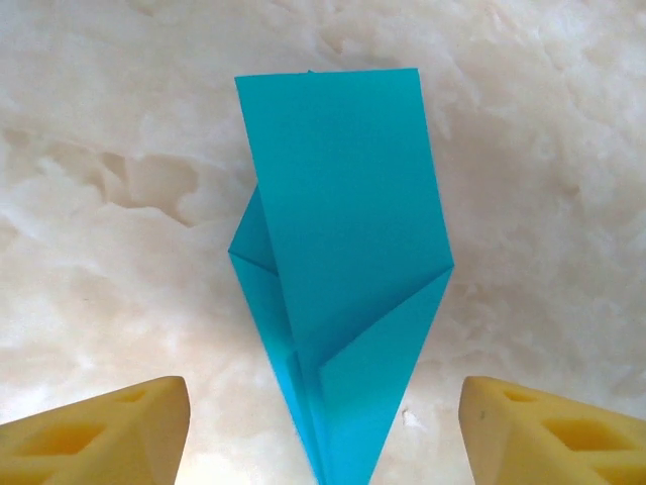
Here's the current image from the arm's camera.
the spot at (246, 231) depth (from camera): 174 millimeters
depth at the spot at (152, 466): 77 millimeters
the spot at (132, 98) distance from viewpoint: 169 millimeters
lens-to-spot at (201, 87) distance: 176 millimeters
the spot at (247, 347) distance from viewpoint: 172 millimeters
